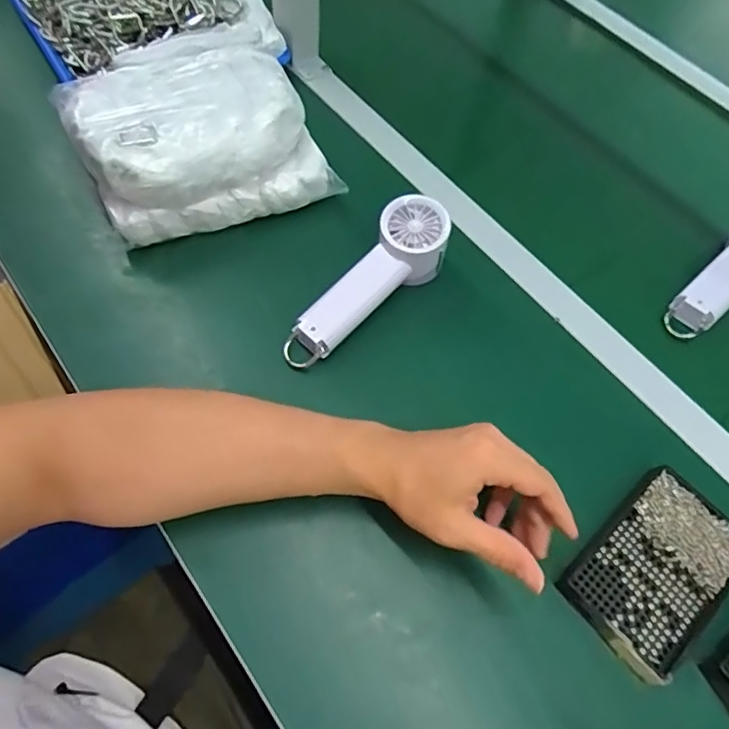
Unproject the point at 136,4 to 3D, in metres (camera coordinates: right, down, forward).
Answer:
(-0.258, -0.407, 0.610)

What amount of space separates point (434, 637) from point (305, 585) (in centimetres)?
10.1

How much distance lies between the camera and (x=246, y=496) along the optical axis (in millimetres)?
397

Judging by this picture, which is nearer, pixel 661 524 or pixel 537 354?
pixel 661 524

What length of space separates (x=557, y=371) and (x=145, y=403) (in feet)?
1.260

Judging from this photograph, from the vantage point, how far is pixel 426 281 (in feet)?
1.776

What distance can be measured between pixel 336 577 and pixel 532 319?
1.008 ft

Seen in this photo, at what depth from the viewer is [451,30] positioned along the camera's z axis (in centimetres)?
122.1

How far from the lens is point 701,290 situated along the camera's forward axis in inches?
21.51

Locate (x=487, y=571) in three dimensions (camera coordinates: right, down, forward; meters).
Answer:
(0.094, 0.158, 0.417)

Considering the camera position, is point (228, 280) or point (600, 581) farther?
point (228, 280)

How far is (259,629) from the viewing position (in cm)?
39.0

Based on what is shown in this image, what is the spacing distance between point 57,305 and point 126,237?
88mm

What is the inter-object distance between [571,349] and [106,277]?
1.506ft

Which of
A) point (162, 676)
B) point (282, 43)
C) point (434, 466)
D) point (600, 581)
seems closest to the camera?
point (434, 466)

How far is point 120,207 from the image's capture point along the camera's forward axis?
19.51 inches

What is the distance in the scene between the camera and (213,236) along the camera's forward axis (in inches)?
21.69

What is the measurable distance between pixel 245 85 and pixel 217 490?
38.3 cm

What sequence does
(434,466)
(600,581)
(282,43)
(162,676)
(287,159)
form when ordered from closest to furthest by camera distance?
(434,466), (600,581), (162,676), (287,159), (282,43)

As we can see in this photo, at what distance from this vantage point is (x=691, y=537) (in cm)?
42.9

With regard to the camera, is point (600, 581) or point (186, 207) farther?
point (186, 207)

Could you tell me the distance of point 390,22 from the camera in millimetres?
1222

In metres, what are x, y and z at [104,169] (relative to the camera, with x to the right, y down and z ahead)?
(-0.225, -0.169, 0.467)
